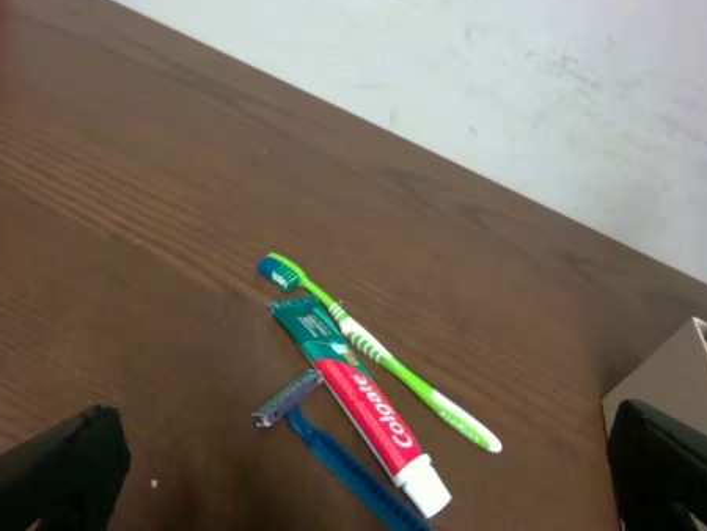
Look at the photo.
gap between jaw tips and the toothbrush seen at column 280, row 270? Roughly is fine. Don't use digits.
twenty-four centimetres
